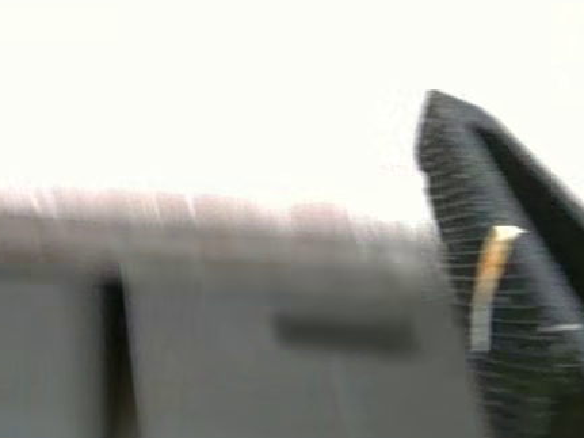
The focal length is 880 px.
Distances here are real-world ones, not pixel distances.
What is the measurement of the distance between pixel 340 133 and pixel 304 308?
0.13 m

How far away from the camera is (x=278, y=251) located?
1.096 ft

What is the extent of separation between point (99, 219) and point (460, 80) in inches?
6.83

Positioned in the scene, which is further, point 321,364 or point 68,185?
point 321,364

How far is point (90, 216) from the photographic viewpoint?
319 millimetres

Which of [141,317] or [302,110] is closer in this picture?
[302,110]

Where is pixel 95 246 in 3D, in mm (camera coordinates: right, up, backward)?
(-76, -11, -331)

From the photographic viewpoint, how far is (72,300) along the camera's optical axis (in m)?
0.46

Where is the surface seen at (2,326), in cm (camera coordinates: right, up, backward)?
(-16.2, -6.1, -47.6)

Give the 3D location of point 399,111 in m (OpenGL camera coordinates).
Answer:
(0.043, 0.045, -0.377)

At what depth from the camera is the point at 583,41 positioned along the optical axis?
43.0 cm

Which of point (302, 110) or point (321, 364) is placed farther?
point (321, 364)

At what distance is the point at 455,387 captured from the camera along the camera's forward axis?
52.2 centimetres

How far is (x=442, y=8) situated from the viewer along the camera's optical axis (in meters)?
0.44

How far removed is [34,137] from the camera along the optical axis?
339 millimetres

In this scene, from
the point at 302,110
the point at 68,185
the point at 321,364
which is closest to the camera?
the point at 68,185

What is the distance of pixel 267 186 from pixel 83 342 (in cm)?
21.4

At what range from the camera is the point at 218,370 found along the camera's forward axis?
1.676 ft

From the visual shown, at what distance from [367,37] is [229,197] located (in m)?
0.13

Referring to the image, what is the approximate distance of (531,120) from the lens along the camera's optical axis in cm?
38.1

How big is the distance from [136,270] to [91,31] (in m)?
0.12

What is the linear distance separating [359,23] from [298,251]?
13.9 centimetres

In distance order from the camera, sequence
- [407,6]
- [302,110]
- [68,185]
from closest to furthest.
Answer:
[68,185]
[302,110]
[407,6]
